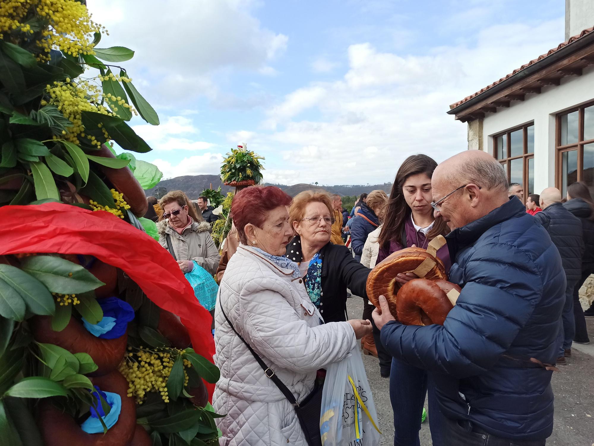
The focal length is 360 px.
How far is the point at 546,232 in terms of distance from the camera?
5.23 feet

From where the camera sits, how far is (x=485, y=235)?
61.0 inches

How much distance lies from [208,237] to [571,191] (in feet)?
17.2

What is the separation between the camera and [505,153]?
9.95 metres

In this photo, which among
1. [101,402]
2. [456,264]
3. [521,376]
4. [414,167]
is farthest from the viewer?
[414,167]

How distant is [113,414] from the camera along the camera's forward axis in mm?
932

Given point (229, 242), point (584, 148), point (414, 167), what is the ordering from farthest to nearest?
point (584, 148) > point (229, 242) > point (414, 167)

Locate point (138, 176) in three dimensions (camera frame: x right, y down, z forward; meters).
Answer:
(-0.72, -0.21, 1.66)

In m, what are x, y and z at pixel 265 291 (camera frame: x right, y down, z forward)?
(-0.14, 0.31, 1.64)

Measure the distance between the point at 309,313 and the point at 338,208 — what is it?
21.2 ft

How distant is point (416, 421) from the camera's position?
7.72 feet

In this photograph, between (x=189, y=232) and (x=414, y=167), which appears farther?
(x=189, y=232)

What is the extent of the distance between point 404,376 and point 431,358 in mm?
932

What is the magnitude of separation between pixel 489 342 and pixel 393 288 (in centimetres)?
52

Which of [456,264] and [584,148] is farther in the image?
[584,148]

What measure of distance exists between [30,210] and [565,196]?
9597 mm

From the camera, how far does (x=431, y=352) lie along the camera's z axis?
1490 mm

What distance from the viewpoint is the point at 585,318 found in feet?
19.3

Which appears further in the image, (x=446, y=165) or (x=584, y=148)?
(x=584, y=148)

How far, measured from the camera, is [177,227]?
4375 mm

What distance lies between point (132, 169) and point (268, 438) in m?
1.34

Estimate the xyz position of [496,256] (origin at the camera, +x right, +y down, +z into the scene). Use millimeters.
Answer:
(786, 134, 1439)

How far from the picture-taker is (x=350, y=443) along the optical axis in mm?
1805
